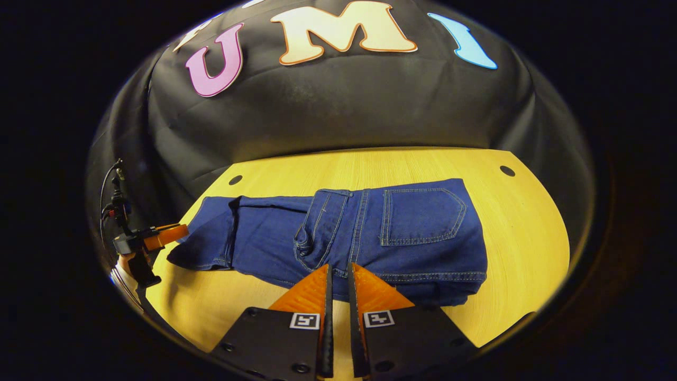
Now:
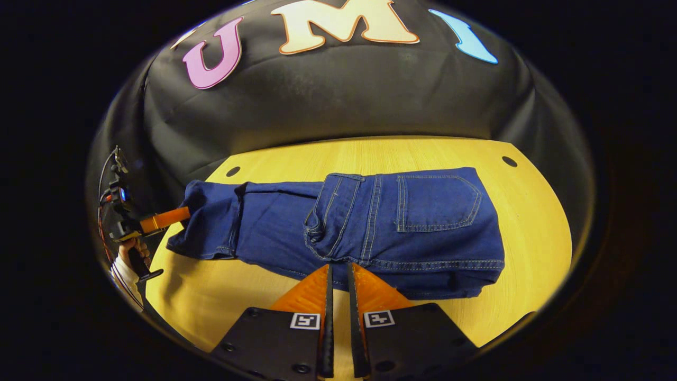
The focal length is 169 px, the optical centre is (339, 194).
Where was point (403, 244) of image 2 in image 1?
[386, 257]
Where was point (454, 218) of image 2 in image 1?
[437, 231]
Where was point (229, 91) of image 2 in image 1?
[231, 101]
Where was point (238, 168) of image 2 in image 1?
[240, 177]
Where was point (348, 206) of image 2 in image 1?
[335, 221]
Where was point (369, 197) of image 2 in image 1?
[356, 213]
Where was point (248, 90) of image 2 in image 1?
[250, 101]
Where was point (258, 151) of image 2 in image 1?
[261, 159]
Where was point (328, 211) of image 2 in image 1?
[316, 227]
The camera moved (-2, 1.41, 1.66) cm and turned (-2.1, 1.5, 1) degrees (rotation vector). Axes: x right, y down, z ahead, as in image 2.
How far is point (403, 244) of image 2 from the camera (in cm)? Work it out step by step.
In image 1: (386, 257)
Lens distortion: too large to triangulate
Depth ≈ 18.0 cm
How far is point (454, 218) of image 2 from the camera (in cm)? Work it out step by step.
In image 1: (437, 231)
Lens distortion: too large to triangulate
Depth ≈ 17.8 cm
